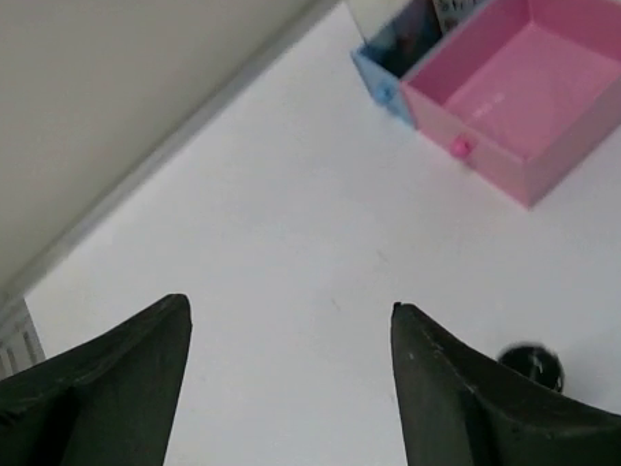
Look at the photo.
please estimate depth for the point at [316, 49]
Its depth is about 676 millimeters.

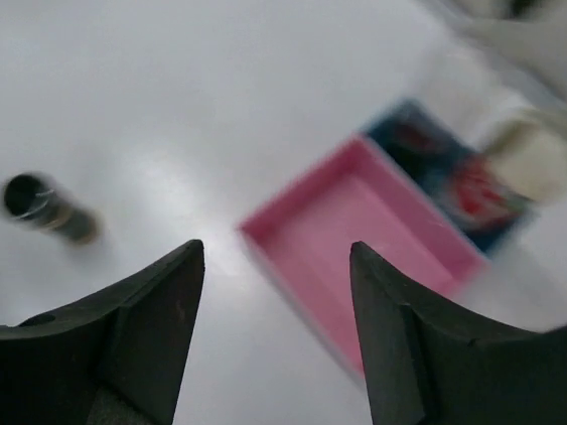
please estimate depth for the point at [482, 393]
Its depth is about 51 millimeters.

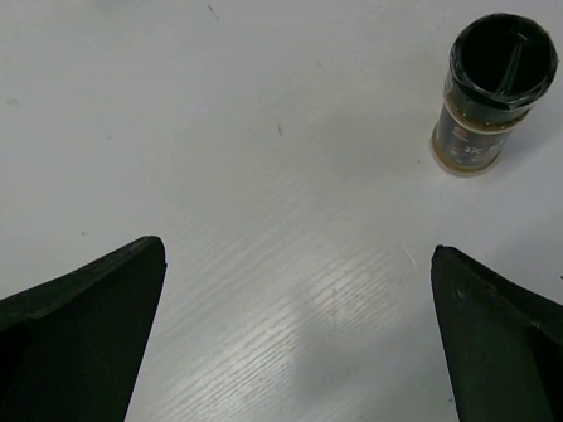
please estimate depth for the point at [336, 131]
Its depth is about 302 millimeters.

